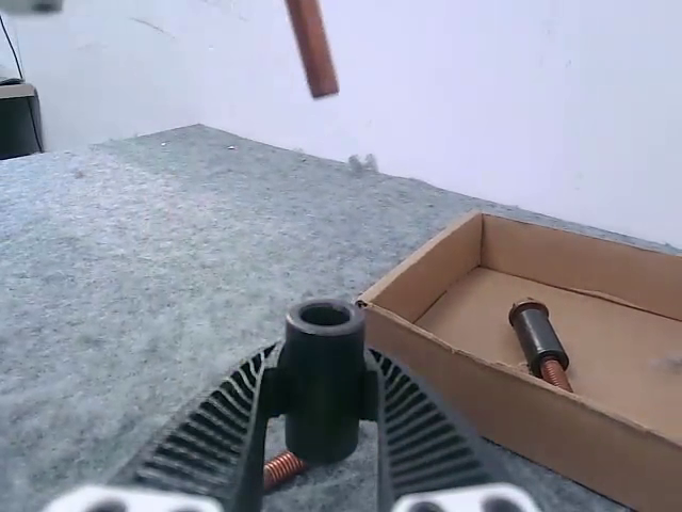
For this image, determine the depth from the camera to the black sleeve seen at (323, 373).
Roughly 11.0 cm
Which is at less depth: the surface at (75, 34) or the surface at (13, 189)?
The surface at (13, 189)
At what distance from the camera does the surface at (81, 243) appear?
Roughly 35.4 cm
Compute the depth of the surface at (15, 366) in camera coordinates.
Roughly 23.1 cm
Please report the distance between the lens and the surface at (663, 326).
Roughly 27.6 cm
